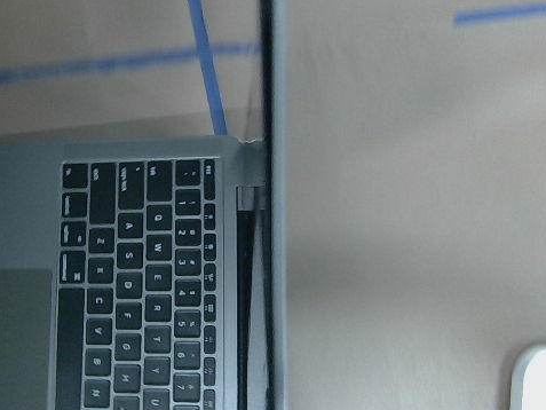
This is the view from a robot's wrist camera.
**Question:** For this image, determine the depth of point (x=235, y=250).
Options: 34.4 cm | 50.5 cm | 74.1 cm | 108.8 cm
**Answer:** 34.4 cm

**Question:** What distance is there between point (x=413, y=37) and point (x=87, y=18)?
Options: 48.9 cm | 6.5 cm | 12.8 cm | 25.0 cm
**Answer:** 25.0 cm

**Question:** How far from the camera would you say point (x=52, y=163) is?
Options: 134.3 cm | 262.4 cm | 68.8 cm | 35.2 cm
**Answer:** 35.2 cm

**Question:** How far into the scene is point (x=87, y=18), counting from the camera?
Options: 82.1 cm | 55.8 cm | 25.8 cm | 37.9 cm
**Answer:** 37.9 cm

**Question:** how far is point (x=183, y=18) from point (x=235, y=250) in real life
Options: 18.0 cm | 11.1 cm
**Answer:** 18.0 cm

